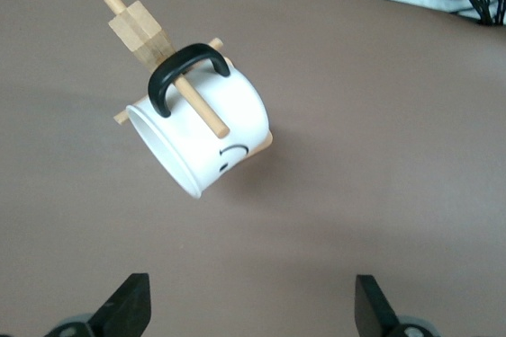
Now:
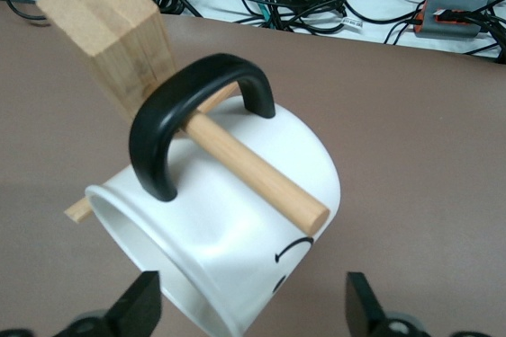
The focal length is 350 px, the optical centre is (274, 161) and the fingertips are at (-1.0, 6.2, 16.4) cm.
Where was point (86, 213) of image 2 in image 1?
[125, 119]
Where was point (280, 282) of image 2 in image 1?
[225, 166]
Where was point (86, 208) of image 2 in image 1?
[126, 117]
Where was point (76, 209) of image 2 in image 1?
[119, 116]
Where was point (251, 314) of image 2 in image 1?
[207, 179]
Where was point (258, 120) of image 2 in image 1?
[218, 77]
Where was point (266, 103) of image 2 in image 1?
[223, 69]
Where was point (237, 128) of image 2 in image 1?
[202, 82]
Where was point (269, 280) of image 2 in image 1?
[218, 162]
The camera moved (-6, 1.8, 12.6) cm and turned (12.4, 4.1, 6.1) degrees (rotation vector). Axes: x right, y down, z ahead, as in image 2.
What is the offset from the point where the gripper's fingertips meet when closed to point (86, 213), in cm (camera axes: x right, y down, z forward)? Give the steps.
Same point in image 1: (125, 119)
Lens distortion: small
Corrected for the turn = (125, 119) rotated by (-12.4, -4.1, -6.1) degrees = (94, 213)
Parallax in x = 94 - 86 = 8 px, too small to triangulate
Depth ≈ 18.5 cm
Right of the camera = (x - centre x) * depth / focal length = (86 - 274) * 18.5 / 350 = -9.9 cm
Down from the camera = (y - centre y) * depth / focal length = (213 - 161) * 18.5 / 350 = 2.7 cm
Offset = (right, down, depth) - fingertips = (-9.9, 2.7, 18.5) - (-1.0, 6.2, 16.4) = (-8.9, -3.5, 2.1) cm
Between the fingers? no
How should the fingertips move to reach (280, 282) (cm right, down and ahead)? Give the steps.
Same point in image 1: (225, 166)
Lens distortion: small
Corrected for the turn = (225, 166) rotated by (-12.4, -4.1, -6.1) degrees = (202, 251)
Parallax in x = 202 - 280 = -78 px
Pixels from centre = 202 - 274 = -72 px
Depth = (focal length * move right - pixels from centre * move ahead) / parallax = (350 * (-6) - (-72) * 12.6) / (-78) = (-2100 - (-907.2)) / (-78) = -1192.8 / (-78) = 15.3 cm
Right of the camera = (x - centre x) * depth / focal length = (280 - 274) * 15.3 / 350 = 0.3 cm
Down from the camera = (y - centre y) * depth / focal length = (282 - 161) * 15.3 / 350 = 5.3 cm
Offset = (right, down, depth) - fingertips = (0.3, 5.3, 15.3) - (-1.0, 6.2, 16.4) = (1.3, -0.9, -1.1) cm
Between the fingers? yes
